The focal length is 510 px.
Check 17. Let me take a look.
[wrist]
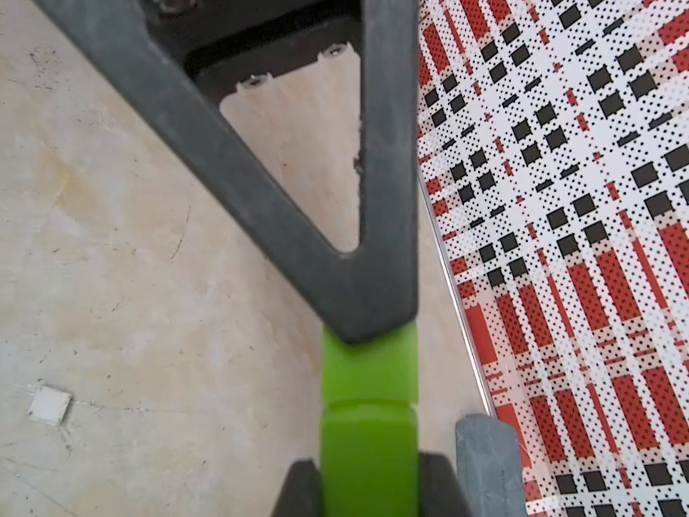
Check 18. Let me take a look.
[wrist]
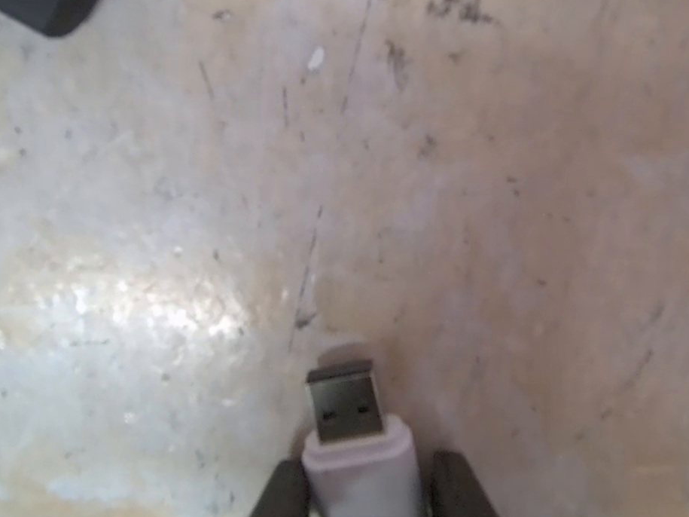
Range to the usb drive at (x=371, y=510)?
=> 0.093 m.
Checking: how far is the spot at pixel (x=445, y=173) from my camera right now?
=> 0.080 m.
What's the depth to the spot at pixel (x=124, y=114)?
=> 0.080 m.
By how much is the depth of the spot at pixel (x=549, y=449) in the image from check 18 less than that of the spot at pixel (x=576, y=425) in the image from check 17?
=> 0.465 m.
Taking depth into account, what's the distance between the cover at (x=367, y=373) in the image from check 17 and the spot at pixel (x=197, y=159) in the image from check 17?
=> 0.047 m.
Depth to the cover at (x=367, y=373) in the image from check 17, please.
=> 0.095 m.
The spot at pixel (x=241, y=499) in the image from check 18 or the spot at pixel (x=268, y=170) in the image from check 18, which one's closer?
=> The spot at pixel (x=268, y=170) in the image from check 18.
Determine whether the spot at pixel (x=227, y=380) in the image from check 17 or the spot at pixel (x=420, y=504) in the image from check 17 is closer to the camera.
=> The spot at pixel (x=420, y=504) in the image from check 17.
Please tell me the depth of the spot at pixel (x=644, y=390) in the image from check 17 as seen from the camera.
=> 0.509 m.
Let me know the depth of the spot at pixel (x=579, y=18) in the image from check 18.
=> 0.071 m.
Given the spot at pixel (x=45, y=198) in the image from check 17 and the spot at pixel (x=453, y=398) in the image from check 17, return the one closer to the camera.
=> The spot at pixel (x=45, y=198) in the image from check 17.
